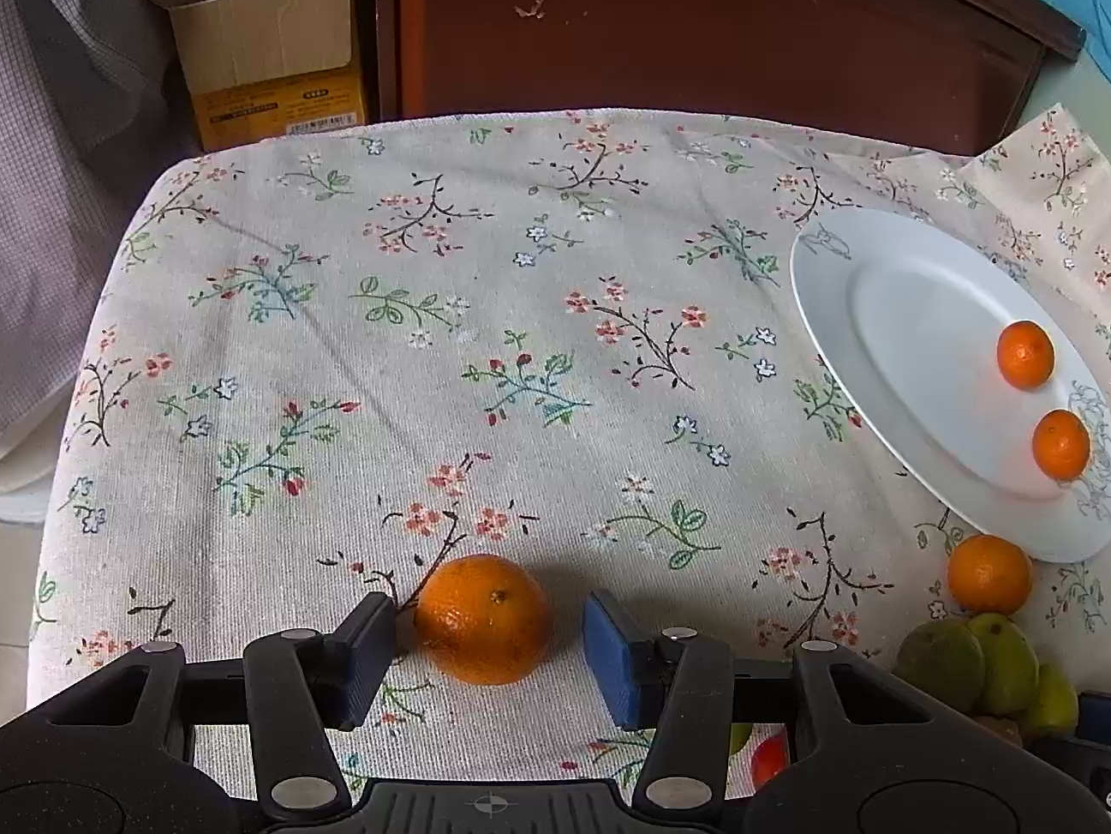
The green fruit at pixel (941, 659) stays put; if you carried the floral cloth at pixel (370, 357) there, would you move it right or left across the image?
right
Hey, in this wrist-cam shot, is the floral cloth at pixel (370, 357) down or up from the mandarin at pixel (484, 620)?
up
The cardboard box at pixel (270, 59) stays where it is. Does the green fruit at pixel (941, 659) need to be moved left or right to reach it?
left
